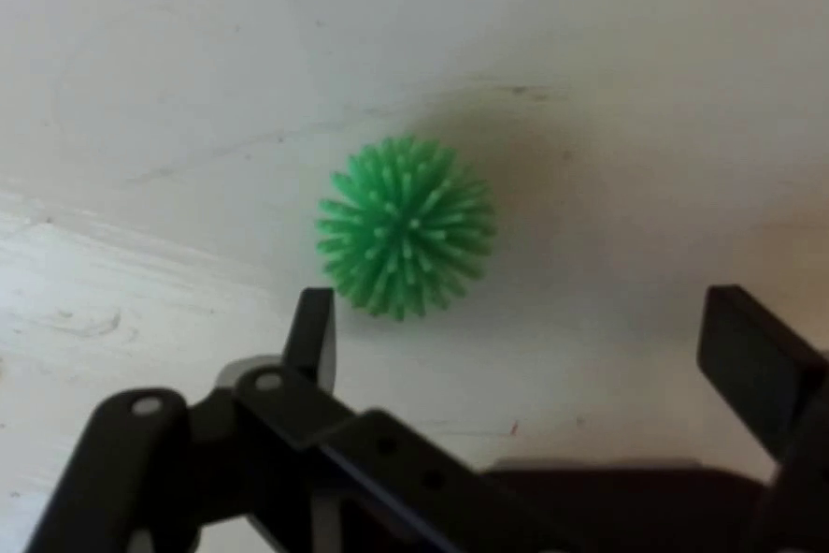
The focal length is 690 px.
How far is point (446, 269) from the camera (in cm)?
14.3
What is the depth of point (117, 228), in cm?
17.0
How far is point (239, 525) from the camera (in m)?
0.183
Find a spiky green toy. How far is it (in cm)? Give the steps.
Position in the image: (407, 233)
Endpoints: (390, 314), (421, 143)
Apparent size = √((421 - 390)² + (314 - 143)²) = 174 px
True size ≈ 3.7 cm
Depth = focal length × true size / apparent size = 690 × 3.7 / 174 = 14.7 cm
